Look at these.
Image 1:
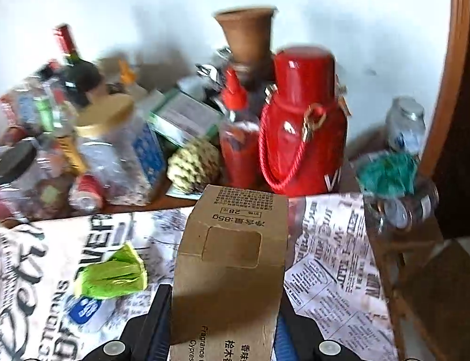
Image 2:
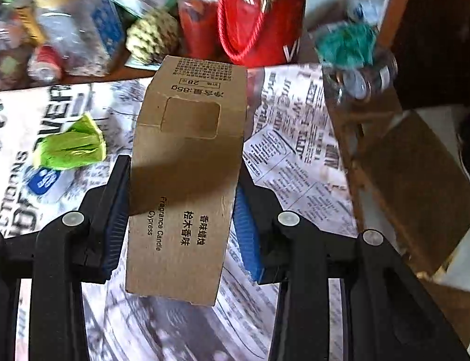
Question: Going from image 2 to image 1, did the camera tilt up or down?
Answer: up

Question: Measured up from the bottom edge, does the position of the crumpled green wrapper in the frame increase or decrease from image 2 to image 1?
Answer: decrease

